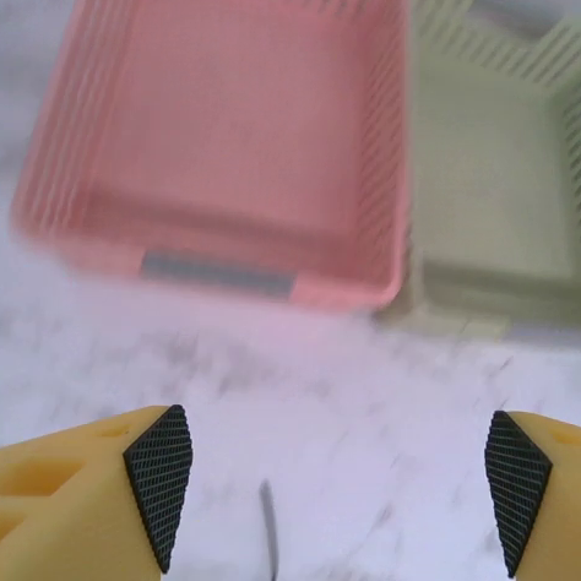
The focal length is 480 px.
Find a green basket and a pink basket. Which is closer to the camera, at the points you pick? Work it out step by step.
Green basket: pixel (535, 243), depth ≈ 42.6 cm
Pink basket: pixel (218, 142), depth ≈ 36.7 cm
Comparison: 36.7 < 42.6
Closer to the camera: pink basket
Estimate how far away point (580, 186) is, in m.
0.434
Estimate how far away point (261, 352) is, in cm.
33.3
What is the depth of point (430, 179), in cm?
41.3
